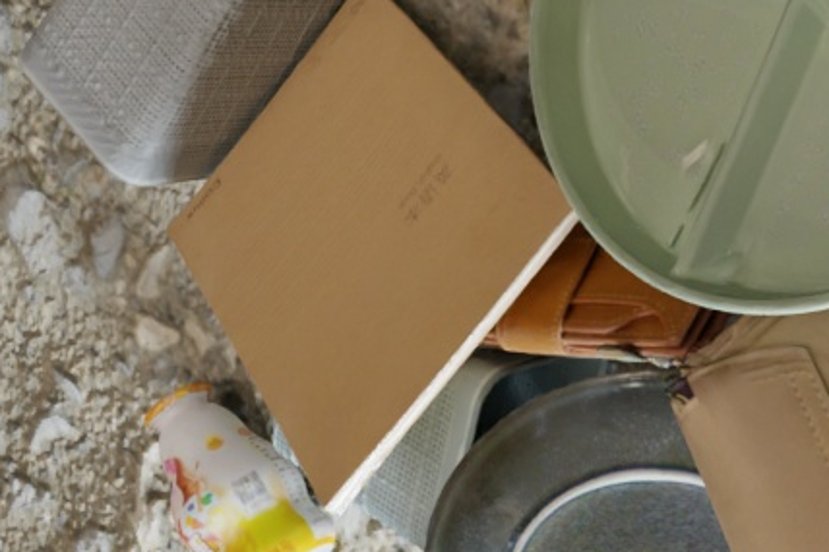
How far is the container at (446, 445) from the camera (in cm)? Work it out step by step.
Edges: (401, 539), (598, 359)
True span ≈ 11.4 cm
Span in pixels = √((598 - 401)² + (539 - 359)²) = 267 px
Focal length ≈ 1780 px
Depth = focal length · true span / span in pixels = 1780 · 11.4 / 267 = 76.0 cm
